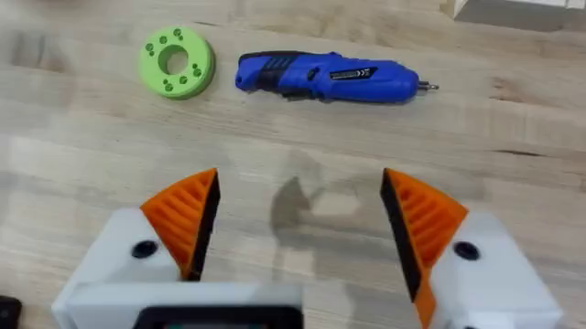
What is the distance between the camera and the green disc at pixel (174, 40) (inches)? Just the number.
16

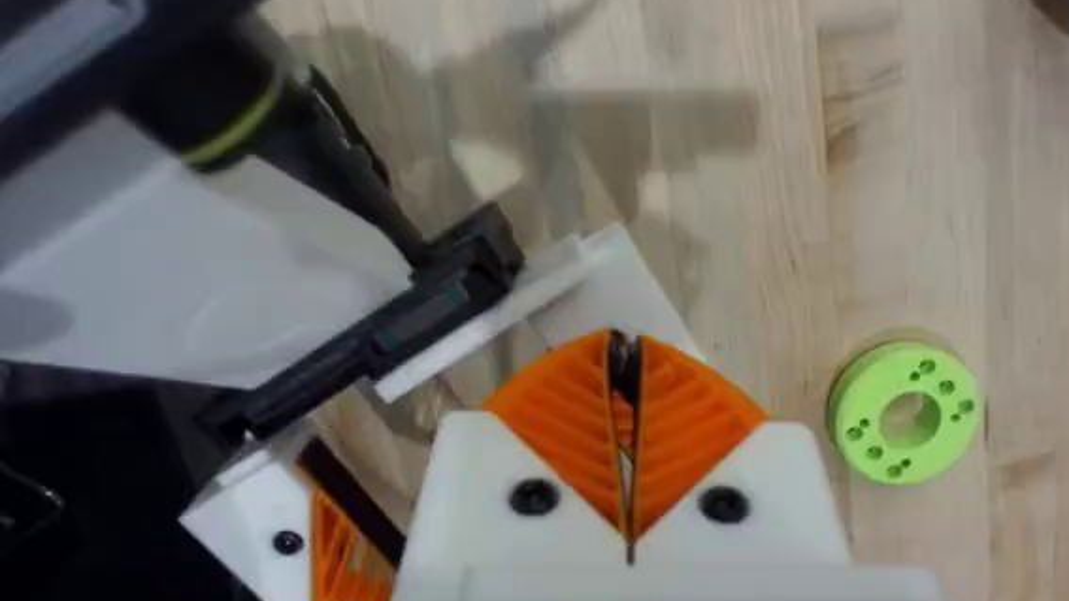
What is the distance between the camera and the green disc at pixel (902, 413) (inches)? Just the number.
17

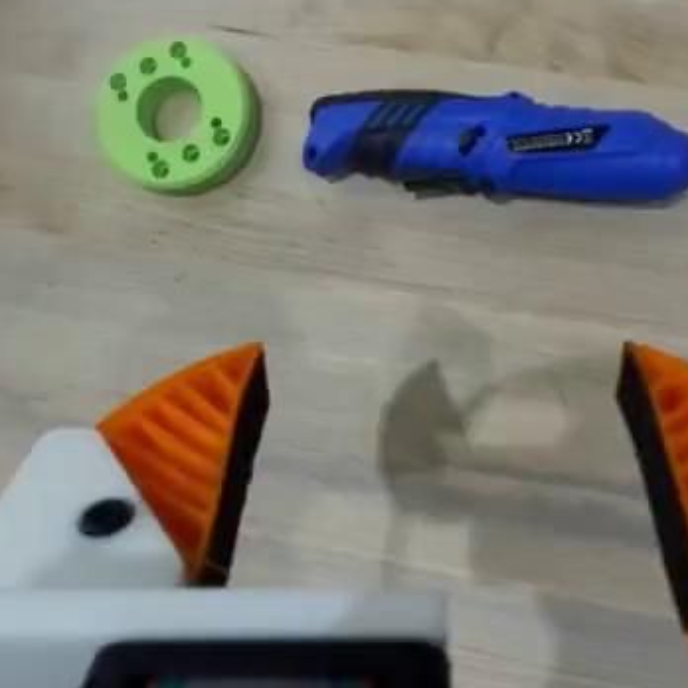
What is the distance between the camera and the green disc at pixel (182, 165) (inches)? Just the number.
16

